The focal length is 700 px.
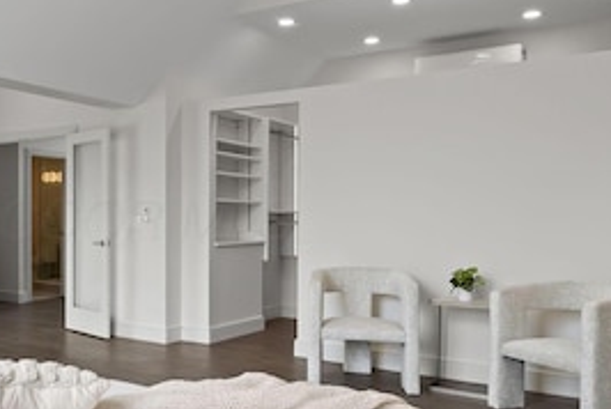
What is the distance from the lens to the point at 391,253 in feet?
18.6

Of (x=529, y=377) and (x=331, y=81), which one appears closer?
(x=529, y=377)

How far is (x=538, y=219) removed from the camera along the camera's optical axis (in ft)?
17.4

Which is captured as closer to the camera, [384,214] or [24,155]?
[384,214]

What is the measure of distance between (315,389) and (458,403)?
272 centimetres

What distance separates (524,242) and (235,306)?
110 inches

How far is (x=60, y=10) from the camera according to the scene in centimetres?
477

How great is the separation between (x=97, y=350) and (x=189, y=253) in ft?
4.15

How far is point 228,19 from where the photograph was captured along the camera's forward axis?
6415mm

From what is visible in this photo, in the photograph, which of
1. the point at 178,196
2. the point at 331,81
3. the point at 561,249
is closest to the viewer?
the point at 561,249

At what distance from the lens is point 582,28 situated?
7137 millimetres

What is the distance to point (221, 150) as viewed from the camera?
269 inches

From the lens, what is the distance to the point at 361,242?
18.9 feet

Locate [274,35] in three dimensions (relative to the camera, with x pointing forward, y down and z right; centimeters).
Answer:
(713, -168, -35)

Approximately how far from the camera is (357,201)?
580 cm

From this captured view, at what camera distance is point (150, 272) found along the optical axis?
644cm

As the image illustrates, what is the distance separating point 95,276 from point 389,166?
10.1 ft

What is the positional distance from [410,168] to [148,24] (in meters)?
2.37

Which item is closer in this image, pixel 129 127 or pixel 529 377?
pixel 529 377

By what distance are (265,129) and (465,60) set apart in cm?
197

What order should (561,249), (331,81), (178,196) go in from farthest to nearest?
(331,81)
(178,196)
(561,249)

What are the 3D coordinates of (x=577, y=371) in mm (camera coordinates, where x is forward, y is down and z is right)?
(4266, 922, 1436)

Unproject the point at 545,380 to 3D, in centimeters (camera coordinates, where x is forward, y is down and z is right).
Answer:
(526, 121, 157)
